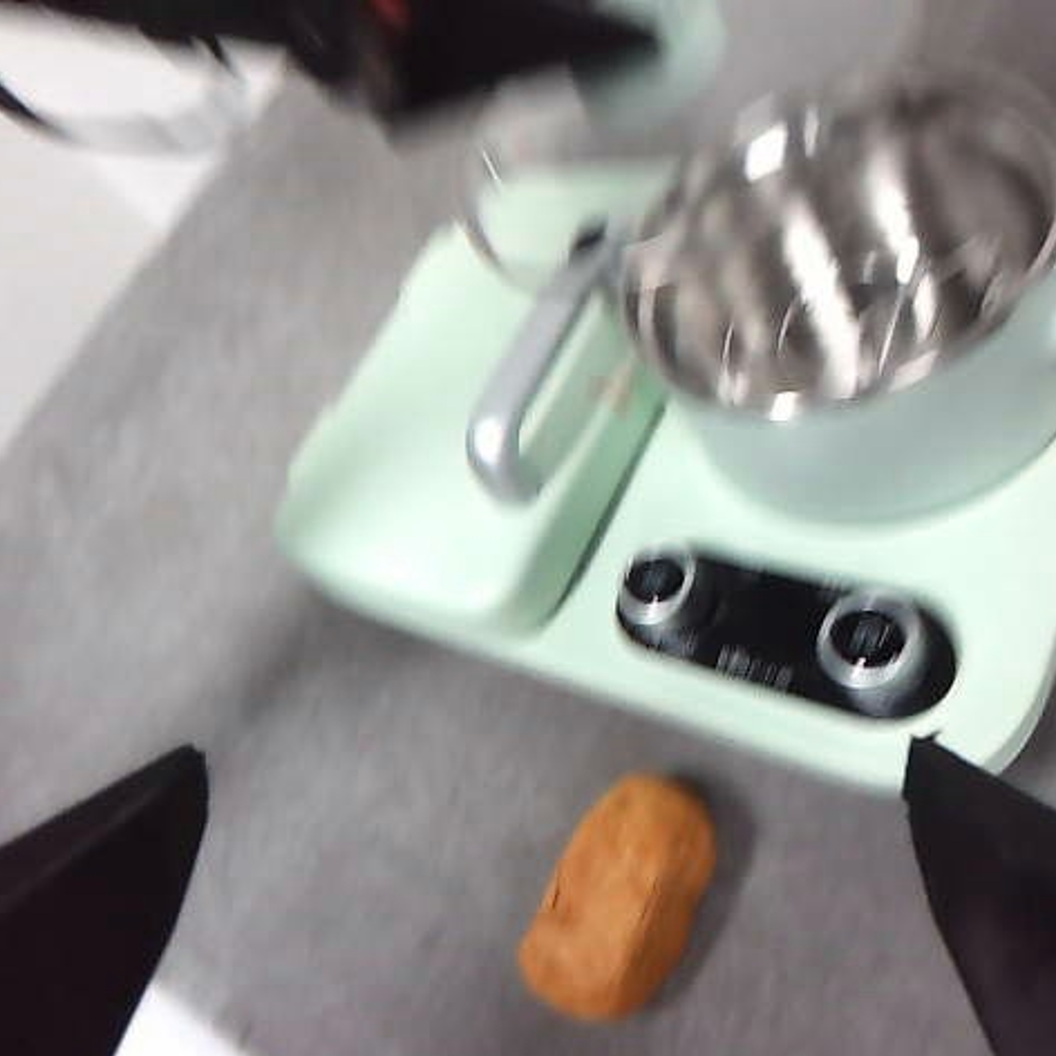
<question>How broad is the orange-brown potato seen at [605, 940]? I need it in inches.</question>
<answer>~2.2 inches</answer>
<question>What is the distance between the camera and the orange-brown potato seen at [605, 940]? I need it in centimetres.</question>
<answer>~36.2 centimetres</answer>
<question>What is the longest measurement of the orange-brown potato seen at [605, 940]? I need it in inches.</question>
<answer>~3.6 inches</answer>
